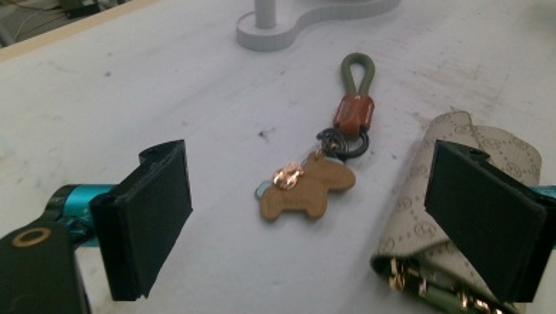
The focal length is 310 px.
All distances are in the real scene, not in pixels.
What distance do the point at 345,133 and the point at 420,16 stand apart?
0.228 meters

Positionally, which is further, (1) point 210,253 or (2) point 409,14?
(2) point 409,14

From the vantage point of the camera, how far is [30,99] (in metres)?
0.241

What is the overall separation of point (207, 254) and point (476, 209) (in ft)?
0.397

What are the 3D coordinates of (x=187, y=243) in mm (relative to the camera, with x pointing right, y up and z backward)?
(-46, -45, -160)

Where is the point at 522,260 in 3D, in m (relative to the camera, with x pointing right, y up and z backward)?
(0.053, -0.022, -0.066)

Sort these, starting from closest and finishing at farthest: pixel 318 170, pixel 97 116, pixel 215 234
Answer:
pixel 215 234 → pixel 318 170 → pixel 97 116

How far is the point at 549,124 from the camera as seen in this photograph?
0.218 m

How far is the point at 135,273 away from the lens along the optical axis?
0.229 feet

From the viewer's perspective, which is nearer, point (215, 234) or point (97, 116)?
point (215, 234)

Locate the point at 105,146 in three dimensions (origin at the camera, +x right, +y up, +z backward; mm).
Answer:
(-115, 7, -206)

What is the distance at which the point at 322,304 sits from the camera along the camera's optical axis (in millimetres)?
140

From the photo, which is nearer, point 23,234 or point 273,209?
point 23,234

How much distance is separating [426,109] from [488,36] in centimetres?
15.5

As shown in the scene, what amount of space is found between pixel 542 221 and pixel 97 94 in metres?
0.275

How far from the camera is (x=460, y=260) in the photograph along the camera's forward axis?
0.415 ft

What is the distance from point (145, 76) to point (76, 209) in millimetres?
212

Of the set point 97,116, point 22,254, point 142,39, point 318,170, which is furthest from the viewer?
point 142,39

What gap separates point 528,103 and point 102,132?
12.45 inches

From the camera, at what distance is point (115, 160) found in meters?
0.198

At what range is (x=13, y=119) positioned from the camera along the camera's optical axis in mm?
225

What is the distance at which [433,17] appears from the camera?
0.337 metres

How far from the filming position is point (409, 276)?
0.136 m
